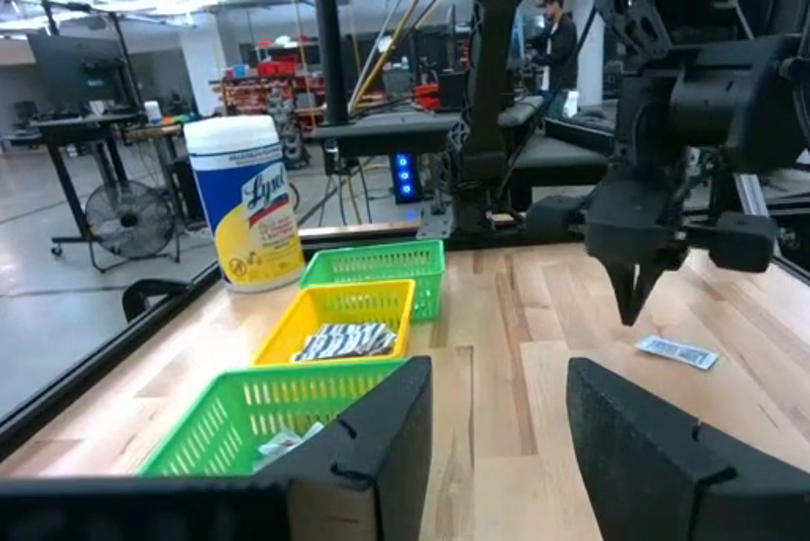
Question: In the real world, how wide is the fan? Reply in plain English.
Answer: The estimated width of the fan is 0.56 m.

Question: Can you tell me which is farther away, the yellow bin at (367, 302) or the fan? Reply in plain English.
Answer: Comparing how far the yellow bin at (367, 302) and the fan are from the camera, the farther is the fan.

